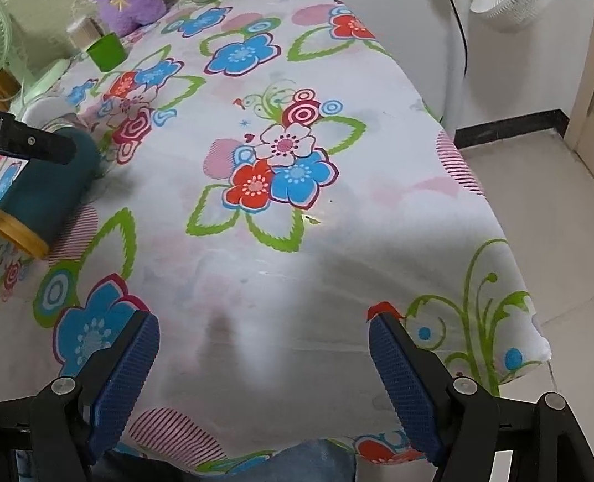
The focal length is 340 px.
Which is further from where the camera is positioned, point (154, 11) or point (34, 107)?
point (154, 11)

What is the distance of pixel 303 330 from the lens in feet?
0.502

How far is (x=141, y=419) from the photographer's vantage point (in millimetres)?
144

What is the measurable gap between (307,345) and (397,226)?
0.073m

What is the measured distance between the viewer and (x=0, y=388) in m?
0.170

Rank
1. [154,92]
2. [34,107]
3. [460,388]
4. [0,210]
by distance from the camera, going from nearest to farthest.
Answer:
1. [460,388]
2. [0,210]
3. [34,107]
4. [154,92]

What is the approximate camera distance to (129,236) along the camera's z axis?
21.1 cm

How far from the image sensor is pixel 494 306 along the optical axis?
135 millimetres

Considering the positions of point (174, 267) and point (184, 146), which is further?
point (184, 146)

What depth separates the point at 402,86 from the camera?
22.2 cm

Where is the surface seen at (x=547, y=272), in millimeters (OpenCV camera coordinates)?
(730, 99, 788)

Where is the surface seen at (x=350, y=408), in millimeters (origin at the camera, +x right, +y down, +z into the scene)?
(24, 71, 131)

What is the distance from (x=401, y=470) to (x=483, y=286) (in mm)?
749

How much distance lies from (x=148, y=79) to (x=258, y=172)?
0.774 ft

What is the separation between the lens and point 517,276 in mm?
138

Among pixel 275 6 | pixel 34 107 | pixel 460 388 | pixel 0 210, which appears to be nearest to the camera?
pixel 460 388

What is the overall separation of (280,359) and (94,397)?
0.306 feet

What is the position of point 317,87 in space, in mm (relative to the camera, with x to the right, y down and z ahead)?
(17, -117, 242)

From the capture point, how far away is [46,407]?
0.057 metres

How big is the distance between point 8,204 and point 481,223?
30.9 cm

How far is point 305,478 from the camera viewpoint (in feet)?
0.790

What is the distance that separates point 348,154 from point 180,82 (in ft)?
0.687

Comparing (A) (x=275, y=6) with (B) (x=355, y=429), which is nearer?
(B) (x=355, y=429)
